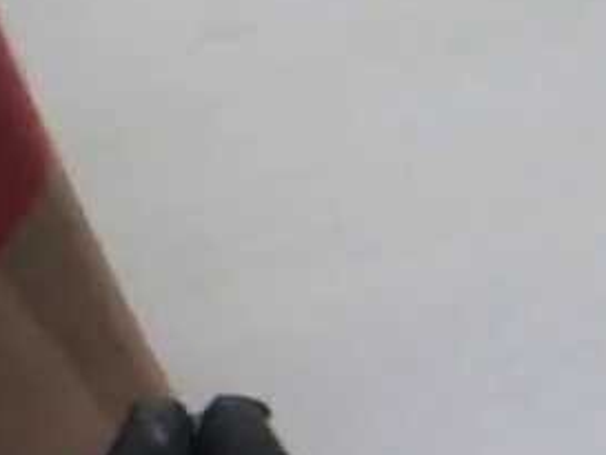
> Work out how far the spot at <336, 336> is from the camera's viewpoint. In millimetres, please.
237 mm
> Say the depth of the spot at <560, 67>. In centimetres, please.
26.9 cm
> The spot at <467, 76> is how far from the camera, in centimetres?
26.9 cm
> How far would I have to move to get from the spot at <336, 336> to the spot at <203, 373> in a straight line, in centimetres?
3.0 cm
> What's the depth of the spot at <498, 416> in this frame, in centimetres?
22.8 cm
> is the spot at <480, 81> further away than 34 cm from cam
No
